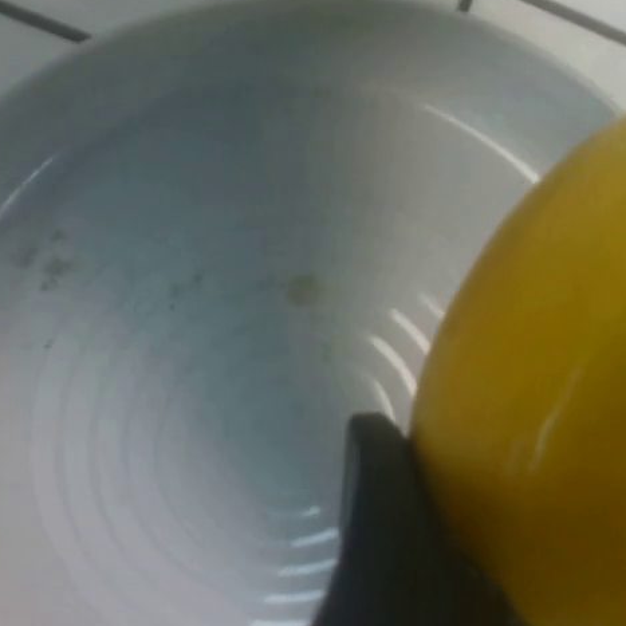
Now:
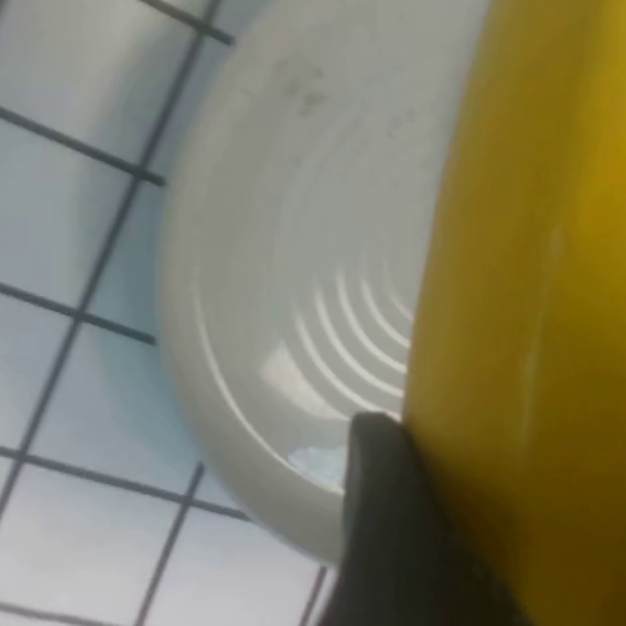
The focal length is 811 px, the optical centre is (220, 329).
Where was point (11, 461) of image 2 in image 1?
out of view
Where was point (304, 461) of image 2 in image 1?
out of view
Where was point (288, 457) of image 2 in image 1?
out of view
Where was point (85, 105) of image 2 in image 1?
out of view
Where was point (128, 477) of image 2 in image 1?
out of view
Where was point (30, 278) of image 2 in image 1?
out of view
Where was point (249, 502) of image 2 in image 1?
out of view
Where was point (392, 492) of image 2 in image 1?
on the gripper
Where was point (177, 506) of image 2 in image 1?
out of view
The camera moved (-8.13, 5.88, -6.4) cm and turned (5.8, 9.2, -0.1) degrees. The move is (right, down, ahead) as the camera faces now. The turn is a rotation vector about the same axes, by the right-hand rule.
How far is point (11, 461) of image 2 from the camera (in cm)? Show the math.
Same point in image 1: out of view, so can't triangulate
Estimated depth ≈ 22.1 cm
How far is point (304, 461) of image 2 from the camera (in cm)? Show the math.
Same point in image 1: out of view, so can't triangulate
Estimated depth ≈ 24.3 cm
